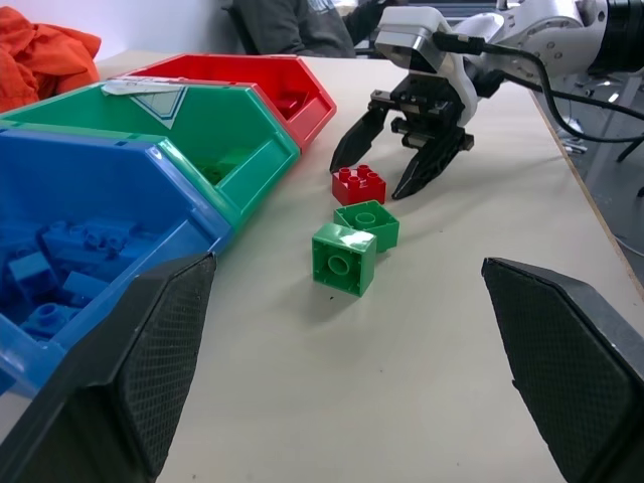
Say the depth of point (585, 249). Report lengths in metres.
0.25 metres
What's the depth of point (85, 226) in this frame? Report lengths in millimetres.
237 millimetres
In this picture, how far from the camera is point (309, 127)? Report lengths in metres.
0.35 metres
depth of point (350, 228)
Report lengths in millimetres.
220 millimetres
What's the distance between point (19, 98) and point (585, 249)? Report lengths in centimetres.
60 centimetres
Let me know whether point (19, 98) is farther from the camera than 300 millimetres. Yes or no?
yes
